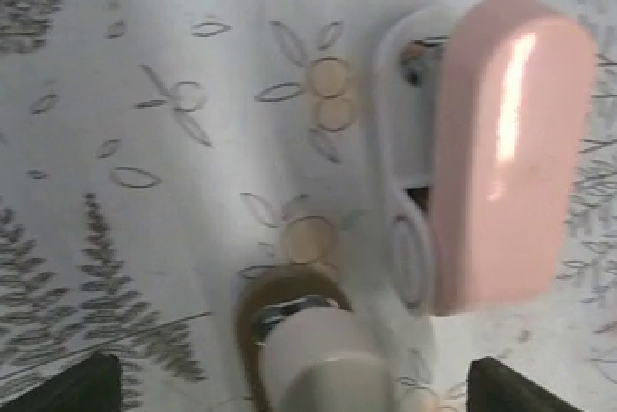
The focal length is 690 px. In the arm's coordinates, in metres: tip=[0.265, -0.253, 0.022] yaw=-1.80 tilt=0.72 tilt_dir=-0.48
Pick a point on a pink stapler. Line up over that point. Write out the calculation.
Pink stapler: pixel (484, 93)
Going straight down, the gripper lands at: (290, 371)
Error right in the image ≈ 0.025 m
Error up in the image ≈ 0.056 m
Image right, in the arm's axes = (cos(yaw), sin(yaw)) = (cos(-1.80), sin(-1.80)) = (-0.227, -0.974)
Image up, in the arm's axes = (-sin(yaw), cos(yaw)) = (0.974, -0.227)
Move = error right × image right + error up × image up = 0.025 × (-0.227, -0.974) + 0.056 × (0.974, -0.227) = (0.049, -0.037) m
Goal = tip + move = (0.265, -0.253) + (0.049, -0.037) = (0.314, -0.290) m
Length of the move = √(0.049² + (-0.037)²) = 0.061 m
Lined up to begin with (within 0.02 m)? 0.061 ≥ 0.02, so no
